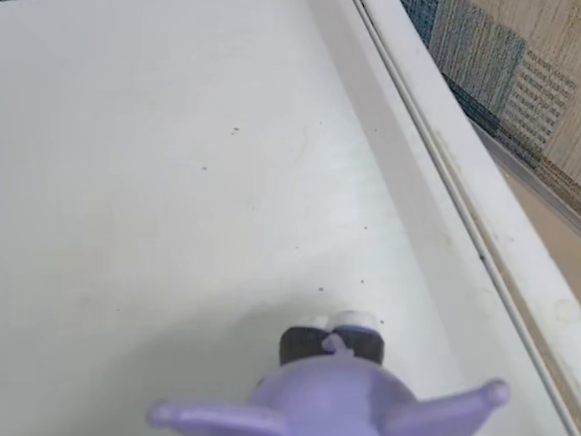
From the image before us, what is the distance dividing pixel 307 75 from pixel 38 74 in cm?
8.6

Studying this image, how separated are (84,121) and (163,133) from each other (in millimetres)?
25

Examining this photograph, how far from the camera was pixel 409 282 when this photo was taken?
0.147 metres

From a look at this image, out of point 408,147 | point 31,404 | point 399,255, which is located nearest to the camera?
point 31,404

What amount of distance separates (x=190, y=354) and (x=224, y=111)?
7.6cm

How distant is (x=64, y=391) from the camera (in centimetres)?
13.3

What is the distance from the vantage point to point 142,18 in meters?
0.208

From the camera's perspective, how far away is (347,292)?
14.5 centimetres

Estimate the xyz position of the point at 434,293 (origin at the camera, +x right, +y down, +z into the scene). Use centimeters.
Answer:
(3.8, 1.8, 14.5)

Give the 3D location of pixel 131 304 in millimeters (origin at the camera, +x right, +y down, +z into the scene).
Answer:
(-38, 19, 144)

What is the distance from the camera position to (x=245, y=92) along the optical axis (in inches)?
7.36

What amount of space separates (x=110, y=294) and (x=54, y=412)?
2.8 centimetres

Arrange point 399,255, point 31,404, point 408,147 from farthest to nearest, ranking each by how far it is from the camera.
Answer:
point 408,147 → point 399,255 → point 31,404

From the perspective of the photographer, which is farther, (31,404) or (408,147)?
(408,147)

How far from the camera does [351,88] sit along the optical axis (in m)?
0.189

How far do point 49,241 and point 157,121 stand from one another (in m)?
0.047

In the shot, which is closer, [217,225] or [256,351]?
[256,351]

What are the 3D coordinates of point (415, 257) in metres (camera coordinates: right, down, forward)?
(0.034, 0.010, 0.151)

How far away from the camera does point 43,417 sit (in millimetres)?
130

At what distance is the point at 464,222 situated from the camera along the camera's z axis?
158 mm

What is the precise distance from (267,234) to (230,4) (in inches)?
3.91

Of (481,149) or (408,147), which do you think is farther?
(408,147)

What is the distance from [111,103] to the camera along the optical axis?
18.4cm
